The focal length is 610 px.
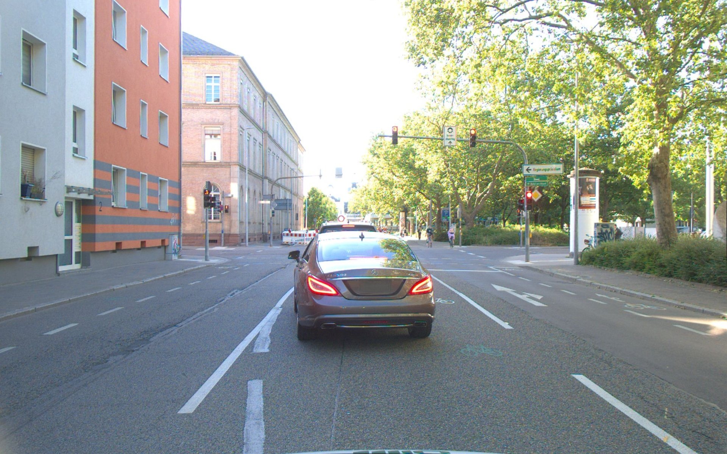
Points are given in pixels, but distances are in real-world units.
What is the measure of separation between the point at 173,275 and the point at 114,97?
6.96m

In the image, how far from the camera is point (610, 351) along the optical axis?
776cm

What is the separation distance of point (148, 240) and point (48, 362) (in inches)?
713

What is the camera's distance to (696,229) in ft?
64.2

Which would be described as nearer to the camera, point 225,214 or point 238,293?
point 238,293

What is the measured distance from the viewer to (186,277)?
19807 millimetres

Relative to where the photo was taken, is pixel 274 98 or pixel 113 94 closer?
pixel 113 94

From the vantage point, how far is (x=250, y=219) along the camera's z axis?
51562 millimetres

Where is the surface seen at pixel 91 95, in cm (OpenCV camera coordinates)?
(-885, -387, 1946)

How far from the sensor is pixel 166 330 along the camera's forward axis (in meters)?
9.61

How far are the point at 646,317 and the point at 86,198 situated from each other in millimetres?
16165

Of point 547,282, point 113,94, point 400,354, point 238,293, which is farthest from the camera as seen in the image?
point 113,94

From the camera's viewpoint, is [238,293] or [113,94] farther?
[113,94]

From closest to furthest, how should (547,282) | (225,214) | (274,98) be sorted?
(547,282)
(225,214)
(274,98)

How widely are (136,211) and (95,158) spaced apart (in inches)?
152

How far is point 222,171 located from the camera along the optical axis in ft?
151

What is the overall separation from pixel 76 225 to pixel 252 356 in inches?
560

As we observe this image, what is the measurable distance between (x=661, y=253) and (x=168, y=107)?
67.9 feet

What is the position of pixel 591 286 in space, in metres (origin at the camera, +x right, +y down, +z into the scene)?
(6.27, 1.70, 17.26)

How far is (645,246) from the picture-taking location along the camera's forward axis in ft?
63.6

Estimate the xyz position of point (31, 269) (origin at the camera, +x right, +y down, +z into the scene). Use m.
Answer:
(-8.93, 1.18, 16.19)

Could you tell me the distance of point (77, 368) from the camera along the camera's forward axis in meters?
6.91

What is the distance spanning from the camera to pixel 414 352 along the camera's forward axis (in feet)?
24.5
